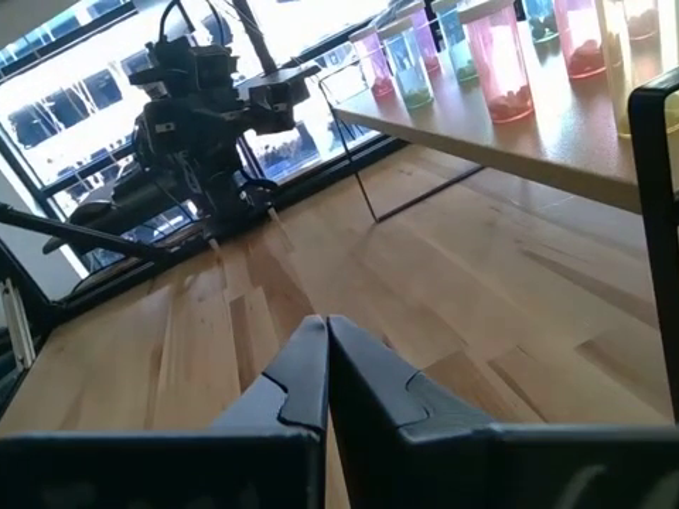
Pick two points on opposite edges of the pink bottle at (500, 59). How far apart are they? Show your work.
Actual size ≈ 2.3 cm
Edges: (475, 65), (522, 55)
Apparent size = √((522 − 475)² + (65 − 55)²) = 48 px
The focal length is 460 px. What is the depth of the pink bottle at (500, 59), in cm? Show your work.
Depth = focal length × actual size ÷ apparent size = 460 × 2.3 ÷ 48 = 22.0 cm
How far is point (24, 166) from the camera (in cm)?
307.8
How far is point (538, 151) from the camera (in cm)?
19.9
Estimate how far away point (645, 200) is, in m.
0.145
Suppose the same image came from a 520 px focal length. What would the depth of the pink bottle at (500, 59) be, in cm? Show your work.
Depth = focal length × actual size ÷ apparent size = 520 × 2.3 ÷ 48 = 24.9 cm
